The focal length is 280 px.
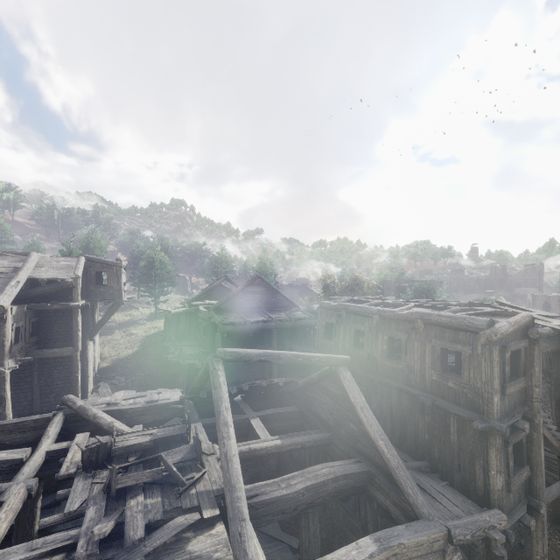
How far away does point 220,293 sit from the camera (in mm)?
37312

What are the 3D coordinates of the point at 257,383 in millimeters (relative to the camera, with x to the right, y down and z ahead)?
(-981, 4557, 12305)

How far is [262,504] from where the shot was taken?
23.2 feet

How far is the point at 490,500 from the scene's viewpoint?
820 centimetres

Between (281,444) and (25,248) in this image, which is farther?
(25,248)

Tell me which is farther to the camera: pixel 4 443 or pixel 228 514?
pixel 4 443

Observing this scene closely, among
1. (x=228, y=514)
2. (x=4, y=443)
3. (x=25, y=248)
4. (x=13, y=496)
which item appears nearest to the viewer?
(x=228, y=514)

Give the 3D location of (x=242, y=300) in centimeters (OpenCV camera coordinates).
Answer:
(-319, 177, 2405)

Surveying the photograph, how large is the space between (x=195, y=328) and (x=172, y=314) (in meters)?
2.44

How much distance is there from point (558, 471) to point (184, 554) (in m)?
13.2

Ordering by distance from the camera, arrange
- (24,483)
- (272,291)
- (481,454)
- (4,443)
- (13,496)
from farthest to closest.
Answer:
1. (272,291)
2. (4,443)
3. (481,454)
4. (24,483)
5. (13,496)

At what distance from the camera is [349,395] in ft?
32.0

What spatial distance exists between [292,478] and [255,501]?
1.32 metres

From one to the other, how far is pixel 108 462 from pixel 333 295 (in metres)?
25.7

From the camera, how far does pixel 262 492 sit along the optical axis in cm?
734

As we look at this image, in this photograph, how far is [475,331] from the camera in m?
8.74

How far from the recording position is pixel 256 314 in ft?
77.3

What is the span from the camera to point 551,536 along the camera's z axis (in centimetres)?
1330

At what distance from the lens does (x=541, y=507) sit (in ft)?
28.6

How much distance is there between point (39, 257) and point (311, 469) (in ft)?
65.8

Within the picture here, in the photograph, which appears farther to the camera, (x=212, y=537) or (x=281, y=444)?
(x=281, y=444)

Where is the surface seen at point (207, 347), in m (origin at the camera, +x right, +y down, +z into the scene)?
(-5.64, 5.30, 21.88)

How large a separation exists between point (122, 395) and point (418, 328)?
13263mm
